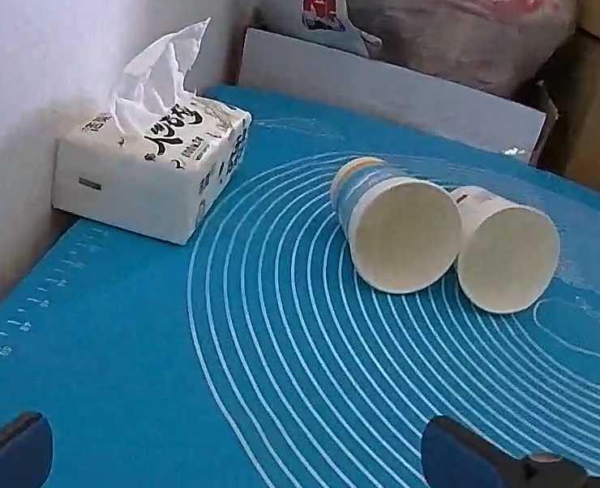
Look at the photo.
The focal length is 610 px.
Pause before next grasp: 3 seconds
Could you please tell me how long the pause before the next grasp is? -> 3 seconds
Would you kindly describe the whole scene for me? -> A blue mat printed with white concentric rings covers the work surface. Two paper cups lie on their sides with their open ends towards the camera, and a soft pack of tissues stands near a pale wall. Behind the mat are a light-coloured panel, some plastic bags and what looks like cardboard, while dark gripper tips show at the lower edge.
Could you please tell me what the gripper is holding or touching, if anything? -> Nothing; it appears empty.
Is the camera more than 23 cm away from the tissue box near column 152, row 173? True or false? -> true
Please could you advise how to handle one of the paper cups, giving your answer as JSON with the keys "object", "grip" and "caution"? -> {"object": "paper cup", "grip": "close gently around the sides", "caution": "avoid squeezing hard, as the thin wall may crush, and watch for the cup rolling"}
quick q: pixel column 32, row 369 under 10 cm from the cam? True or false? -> false
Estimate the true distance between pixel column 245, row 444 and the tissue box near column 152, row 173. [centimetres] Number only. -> 16.2
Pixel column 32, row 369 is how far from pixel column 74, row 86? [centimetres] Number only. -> 17.2
